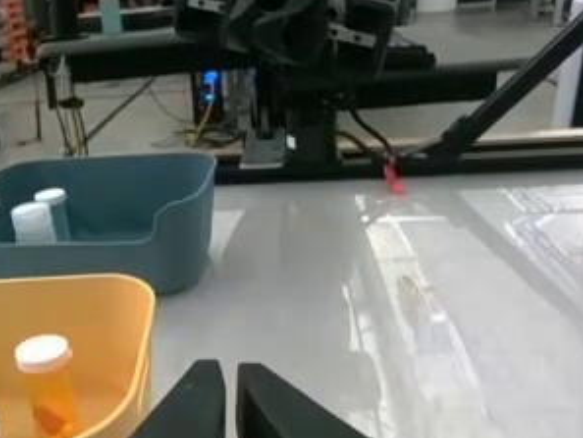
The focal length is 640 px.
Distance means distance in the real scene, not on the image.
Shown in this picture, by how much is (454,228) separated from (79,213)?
14.67 inches

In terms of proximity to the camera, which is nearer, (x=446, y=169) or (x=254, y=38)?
(x=254, y=38)

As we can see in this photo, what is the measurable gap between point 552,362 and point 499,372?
0.039 meters

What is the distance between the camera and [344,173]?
2.583 feet

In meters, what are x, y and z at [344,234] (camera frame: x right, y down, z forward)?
(0.050, 0.017, 0.654)

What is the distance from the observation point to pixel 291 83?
29.99 inches

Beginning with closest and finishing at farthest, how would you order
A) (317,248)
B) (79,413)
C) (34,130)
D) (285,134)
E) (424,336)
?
(79,413) < (424,336) < (317,248) < (285,134) < (34,130)

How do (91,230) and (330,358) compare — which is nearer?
(330,358)

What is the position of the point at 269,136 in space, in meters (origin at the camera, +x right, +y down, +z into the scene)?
(-0.030, -0.102, 0.819)

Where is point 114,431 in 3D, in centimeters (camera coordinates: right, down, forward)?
(-7.2, 8.7, 24.8)

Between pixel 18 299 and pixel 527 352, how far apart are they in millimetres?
355

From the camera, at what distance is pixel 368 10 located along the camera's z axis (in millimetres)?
540

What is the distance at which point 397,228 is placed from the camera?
664mm

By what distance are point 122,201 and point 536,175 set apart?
1.509 ft

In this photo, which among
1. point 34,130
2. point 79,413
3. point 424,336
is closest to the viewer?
point 79,413

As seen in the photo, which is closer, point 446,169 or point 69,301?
point 69,301

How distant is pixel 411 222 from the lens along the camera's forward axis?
2.207ft

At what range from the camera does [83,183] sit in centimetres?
62.0

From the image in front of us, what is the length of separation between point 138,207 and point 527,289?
1.164 feet

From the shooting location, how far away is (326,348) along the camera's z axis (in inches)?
19.08

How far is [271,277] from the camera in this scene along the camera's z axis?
1.908ft

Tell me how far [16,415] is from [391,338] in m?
0.280

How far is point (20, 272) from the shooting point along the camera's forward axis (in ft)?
1.644
